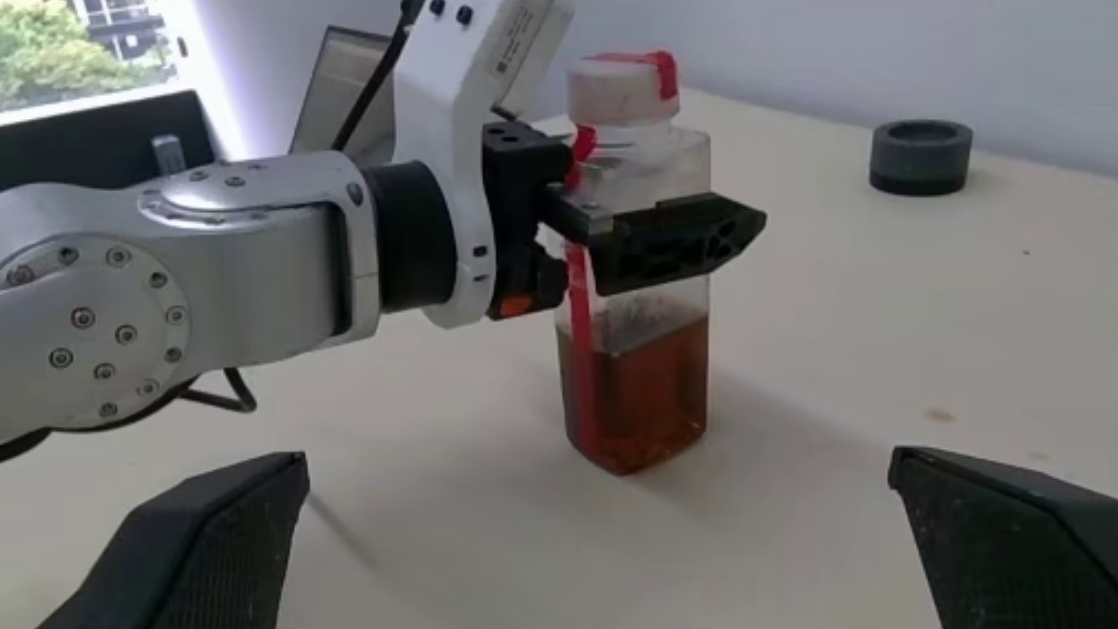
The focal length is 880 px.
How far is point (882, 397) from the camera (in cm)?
38.3
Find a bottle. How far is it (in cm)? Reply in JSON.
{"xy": [629, 346], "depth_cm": 32.8}
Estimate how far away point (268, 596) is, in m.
0.088
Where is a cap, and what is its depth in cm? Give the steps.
Pixel: (616, 87)
Edges: (569, 91), (677, 87)
Apparent size = √((677 − 569)² + (91 − 87)²) = 108 px
Physical size ≈ 3.8 cm
Depth = focal length × physical size / apparent size = 880 × 3.8 / 108 = 31.0 cm
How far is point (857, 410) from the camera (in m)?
0.377
